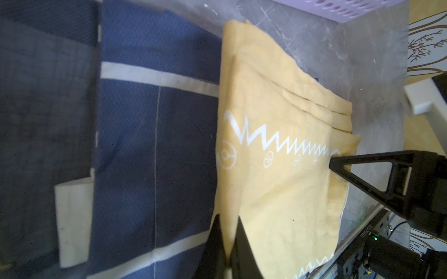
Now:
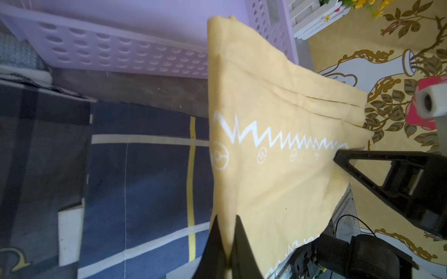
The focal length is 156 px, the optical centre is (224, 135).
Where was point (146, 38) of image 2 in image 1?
out of view
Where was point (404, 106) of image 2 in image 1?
out of view
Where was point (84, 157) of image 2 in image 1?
[92, 101]
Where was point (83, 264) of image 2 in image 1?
[94, 269]
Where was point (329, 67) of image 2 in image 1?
[432, 17]
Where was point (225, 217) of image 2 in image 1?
moved
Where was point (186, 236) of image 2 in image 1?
hidden
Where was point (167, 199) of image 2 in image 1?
[212, 181]
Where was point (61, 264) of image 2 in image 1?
[63, 265]
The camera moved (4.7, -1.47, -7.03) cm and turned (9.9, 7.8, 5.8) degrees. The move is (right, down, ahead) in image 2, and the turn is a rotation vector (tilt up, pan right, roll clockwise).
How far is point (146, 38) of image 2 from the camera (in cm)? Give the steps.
In image 1: out of view, so can't triangulate
Estimated depth ~ 13.8 cm
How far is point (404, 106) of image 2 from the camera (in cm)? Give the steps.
In image 1: out of view, so can't triangulate
Estimated depth ~ 43.7 cm
